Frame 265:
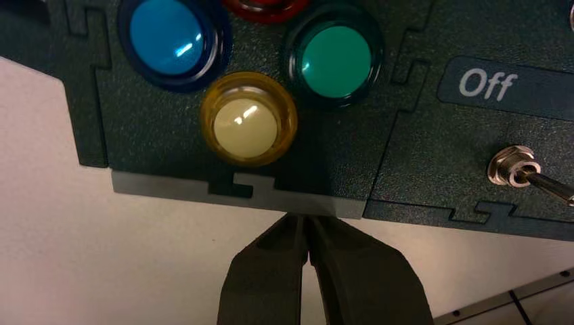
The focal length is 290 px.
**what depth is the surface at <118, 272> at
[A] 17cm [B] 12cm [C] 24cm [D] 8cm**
C

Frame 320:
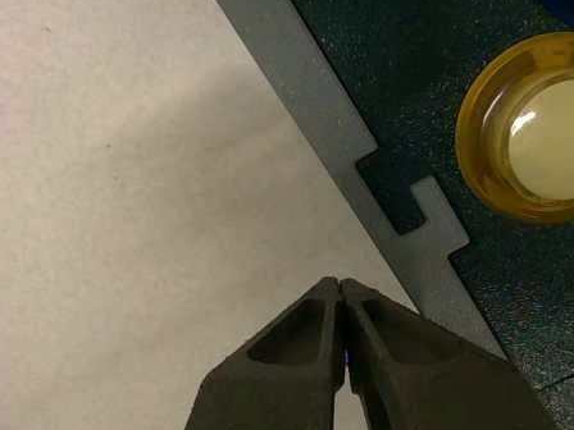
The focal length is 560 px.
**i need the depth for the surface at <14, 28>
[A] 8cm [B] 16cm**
B

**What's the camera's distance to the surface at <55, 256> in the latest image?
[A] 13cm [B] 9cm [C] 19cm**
C

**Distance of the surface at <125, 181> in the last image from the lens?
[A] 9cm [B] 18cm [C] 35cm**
B

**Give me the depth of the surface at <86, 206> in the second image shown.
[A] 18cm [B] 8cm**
A

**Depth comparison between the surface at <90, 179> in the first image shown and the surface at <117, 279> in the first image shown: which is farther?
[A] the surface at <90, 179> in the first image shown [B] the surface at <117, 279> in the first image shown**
B

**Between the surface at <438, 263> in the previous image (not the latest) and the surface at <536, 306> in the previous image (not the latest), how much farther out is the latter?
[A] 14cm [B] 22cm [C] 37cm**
A

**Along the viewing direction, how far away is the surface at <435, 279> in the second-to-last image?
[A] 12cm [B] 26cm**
B

